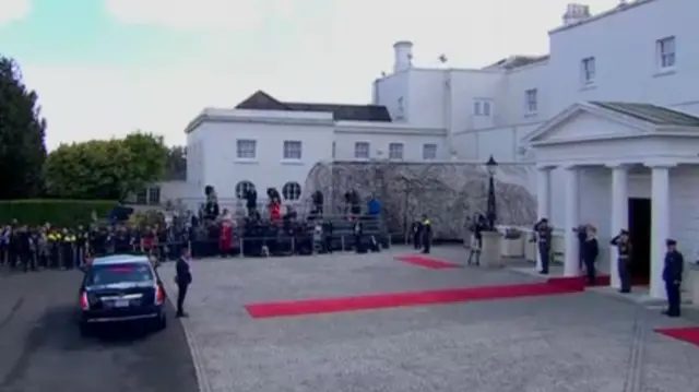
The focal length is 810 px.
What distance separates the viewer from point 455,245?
38.9 metres

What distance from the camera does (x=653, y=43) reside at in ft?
78.3

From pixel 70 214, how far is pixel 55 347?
3032 cm

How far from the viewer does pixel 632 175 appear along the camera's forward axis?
895 inches

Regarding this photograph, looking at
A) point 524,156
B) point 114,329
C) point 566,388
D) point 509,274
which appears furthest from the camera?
point 524,156

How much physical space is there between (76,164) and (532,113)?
27778 millimetres

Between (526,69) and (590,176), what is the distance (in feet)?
80.1

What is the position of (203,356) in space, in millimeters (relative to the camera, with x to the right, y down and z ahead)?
(-2623, 2889, 14539)

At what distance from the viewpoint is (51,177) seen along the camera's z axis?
50625 mm

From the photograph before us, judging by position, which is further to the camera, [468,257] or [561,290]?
[468,257]

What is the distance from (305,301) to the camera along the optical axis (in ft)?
67.8

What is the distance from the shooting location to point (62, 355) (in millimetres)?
14883

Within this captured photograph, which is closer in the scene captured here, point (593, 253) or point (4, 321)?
point (4, 321)

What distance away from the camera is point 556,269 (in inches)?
1006

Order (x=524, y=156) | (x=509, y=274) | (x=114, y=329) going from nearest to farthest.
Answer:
(x=114, y=329)
(x=509, y=274)
(x=524, y=156)

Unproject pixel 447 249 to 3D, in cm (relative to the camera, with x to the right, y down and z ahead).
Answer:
(436, 239, 3606)

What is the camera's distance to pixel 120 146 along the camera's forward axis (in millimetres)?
51656

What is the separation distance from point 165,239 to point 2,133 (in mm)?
19121

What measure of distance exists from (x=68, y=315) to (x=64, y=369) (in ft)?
20.4

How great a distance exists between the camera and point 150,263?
17719 mm

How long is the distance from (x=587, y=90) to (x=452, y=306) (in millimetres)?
10999

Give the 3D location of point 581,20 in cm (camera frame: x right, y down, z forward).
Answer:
(810, -613, 2819)

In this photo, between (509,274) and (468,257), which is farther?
(468,257)
